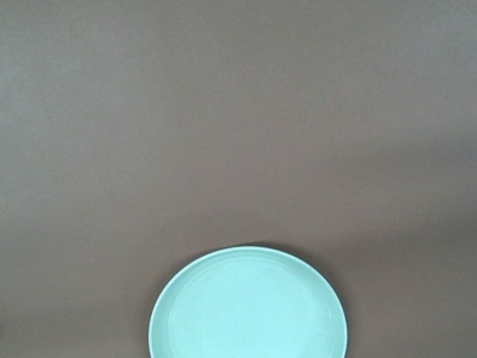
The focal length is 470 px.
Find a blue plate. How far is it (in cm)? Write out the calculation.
Position in the image: (247, 328)
Edge pixels: (149, 336), (346, 336)
Size in pixels = 346 − 149 = 197 px
Physical size ≈ 19.8 cm
Depth = focal length × physical size / size in pixels = 470 × 19.8 / 197 = 47.2 cm
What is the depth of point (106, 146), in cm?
44.1
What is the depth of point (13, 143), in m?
0.438
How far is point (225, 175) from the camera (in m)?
0.451
